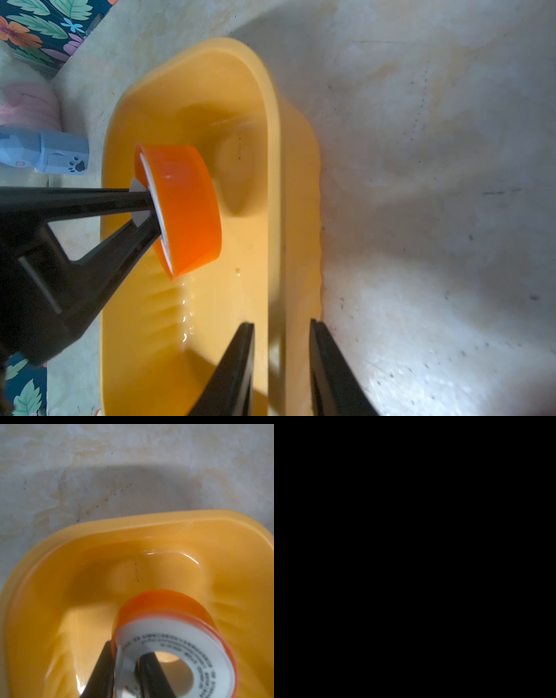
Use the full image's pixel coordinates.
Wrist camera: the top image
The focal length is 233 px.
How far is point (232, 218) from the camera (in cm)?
17.9
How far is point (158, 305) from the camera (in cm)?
19.6
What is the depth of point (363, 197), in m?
0.132
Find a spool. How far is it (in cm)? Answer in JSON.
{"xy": [186, 205], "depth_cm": 12.6}
